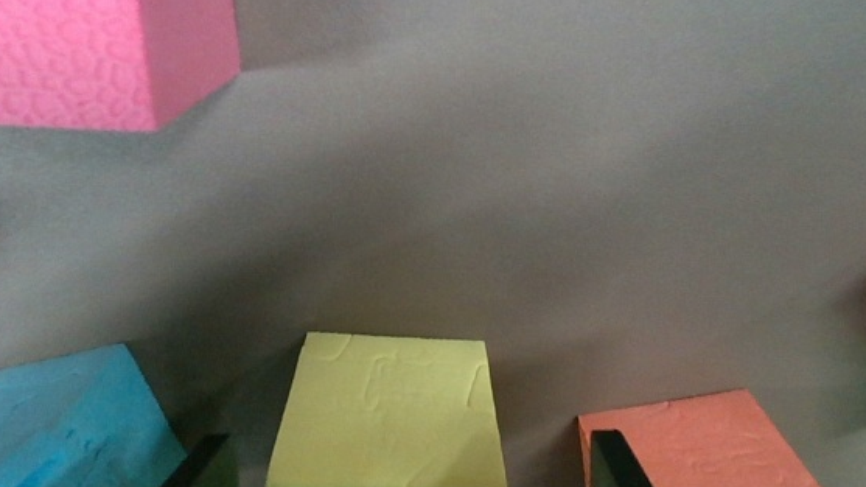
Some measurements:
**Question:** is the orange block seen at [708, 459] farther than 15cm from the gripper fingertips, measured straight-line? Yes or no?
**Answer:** no

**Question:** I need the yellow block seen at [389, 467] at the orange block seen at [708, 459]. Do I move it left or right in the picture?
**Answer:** right

